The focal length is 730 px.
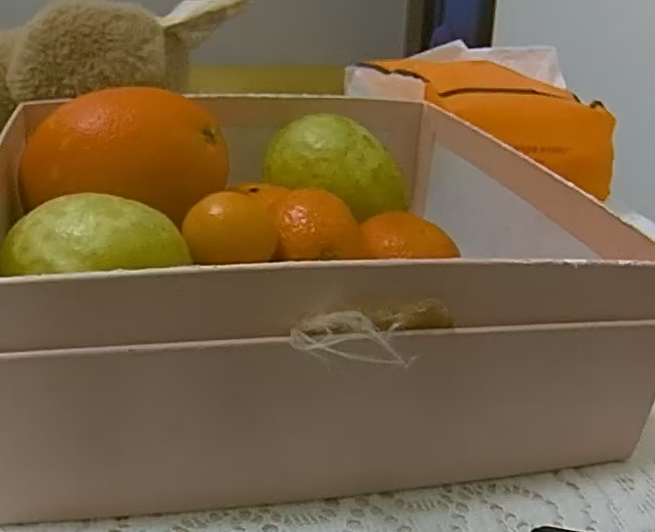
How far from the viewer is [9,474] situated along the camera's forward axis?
0.522 ft

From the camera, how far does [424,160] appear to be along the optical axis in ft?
1.213

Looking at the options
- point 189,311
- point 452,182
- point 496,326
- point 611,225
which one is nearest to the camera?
point 189,311

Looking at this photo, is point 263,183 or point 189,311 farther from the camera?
point 263,183

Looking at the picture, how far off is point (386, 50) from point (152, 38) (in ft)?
5.756

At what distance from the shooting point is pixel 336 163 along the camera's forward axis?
308mm

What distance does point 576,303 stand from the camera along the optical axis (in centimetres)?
18.9

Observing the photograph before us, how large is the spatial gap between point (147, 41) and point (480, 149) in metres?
0.164

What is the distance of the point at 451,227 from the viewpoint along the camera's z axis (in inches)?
13.82

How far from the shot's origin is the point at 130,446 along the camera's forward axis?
165 millimetres

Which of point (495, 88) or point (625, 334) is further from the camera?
point (495, 88)

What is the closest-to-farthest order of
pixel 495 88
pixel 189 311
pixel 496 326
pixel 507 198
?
pixel 189 311
pixel 496 326
pixel 507 198
pixel 495 88

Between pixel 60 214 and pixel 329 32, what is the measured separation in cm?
184.5

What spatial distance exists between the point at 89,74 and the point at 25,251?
0.158 meters

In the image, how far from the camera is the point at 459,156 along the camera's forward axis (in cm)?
33.9

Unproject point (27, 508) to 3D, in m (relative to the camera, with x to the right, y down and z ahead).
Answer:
(-0.074, 0.059, 0.165)

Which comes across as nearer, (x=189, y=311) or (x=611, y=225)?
(x=189, y=311)

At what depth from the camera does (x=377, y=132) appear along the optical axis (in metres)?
0.364

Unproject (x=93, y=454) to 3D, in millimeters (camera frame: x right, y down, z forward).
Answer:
(-55, 44, 163)

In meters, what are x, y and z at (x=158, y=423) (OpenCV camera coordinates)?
(-0.039, 0.036, 0.164)

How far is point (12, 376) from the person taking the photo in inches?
5.87

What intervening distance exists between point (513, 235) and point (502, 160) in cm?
3.2
